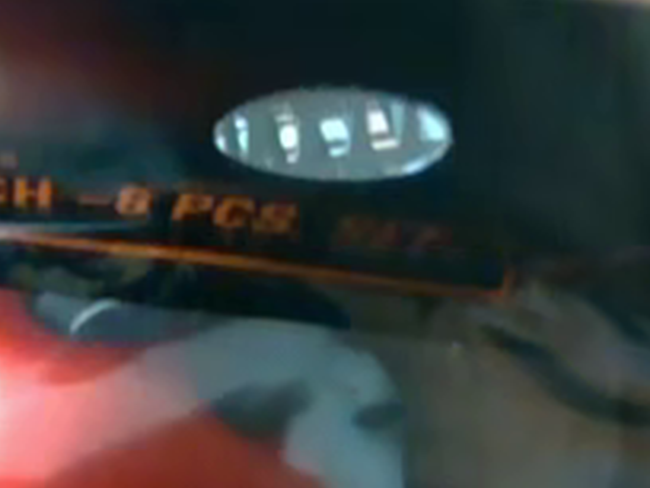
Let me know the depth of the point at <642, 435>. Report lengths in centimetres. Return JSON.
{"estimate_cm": 8.2}
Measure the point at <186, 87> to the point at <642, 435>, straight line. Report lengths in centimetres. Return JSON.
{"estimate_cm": 4.4}
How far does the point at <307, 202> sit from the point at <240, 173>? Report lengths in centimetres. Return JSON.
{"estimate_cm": 0.5}
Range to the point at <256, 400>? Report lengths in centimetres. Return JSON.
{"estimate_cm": 7.4}
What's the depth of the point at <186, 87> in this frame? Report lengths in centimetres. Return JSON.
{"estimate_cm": 6.2}
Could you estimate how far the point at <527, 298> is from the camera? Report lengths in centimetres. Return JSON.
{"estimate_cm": 7.6}
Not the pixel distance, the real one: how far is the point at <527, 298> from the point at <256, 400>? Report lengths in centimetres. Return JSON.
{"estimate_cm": 2.0}
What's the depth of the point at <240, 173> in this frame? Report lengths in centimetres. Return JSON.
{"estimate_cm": 6.7}
